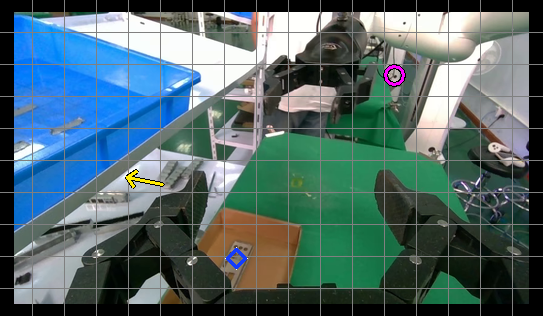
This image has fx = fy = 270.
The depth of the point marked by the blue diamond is 20 inches.
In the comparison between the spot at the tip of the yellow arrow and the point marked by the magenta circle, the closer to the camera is the spot at the tip of the yellow arrow.
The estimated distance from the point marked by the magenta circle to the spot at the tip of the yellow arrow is 126 inches.
